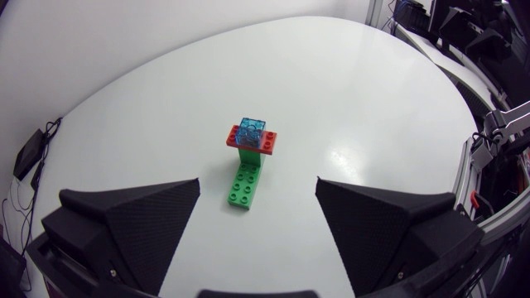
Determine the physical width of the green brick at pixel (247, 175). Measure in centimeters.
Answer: 3.2 cm, roughly.
